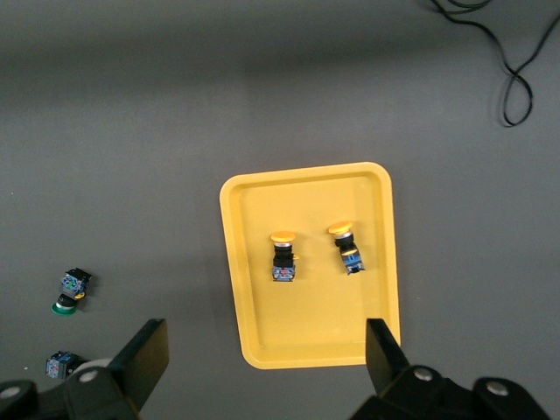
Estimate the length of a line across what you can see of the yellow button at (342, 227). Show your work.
Actual size ≈ 3.8 cm
Edge pixels: (328, 231), (352, 225)
Size in pixels = sqrt((352 - 328)^2 + (231 - 225)^2) = 25 px
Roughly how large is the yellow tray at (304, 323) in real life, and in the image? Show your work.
Actual size ≈ 33.4 cm
Edge pixels: (303, 169), (322, 366)
Size in pixels = sqrt((322 - 303)^2 + (366 - 169)^2) = 198 px
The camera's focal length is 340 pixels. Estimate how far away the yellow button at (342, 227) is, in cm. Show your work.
Depth = focal length * actual size / size in pixels = 340 * 3.8 / 25 = 51.7 cm
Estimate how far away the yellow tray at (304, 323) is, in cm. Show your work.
Depth = focal length * actual size / size in pixels = 340 * 33.4 / 198 = 57.4 cm
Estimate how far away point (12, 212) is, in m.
0.606
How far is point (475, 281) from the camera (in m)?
0.551
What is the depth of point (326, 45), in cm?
51.2
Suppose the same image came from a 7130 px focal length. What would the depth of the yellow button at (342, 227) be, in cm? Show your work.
Depth = focal length * actual size / size in pixels = 7130 * 3.8 / 25 = 1083.8 cm
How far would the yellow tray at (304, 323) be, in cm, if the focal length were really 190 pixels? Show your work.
Depth = focal length * actual size / size in pixels = 190 * 33.4 / 198 = 32.1 cm
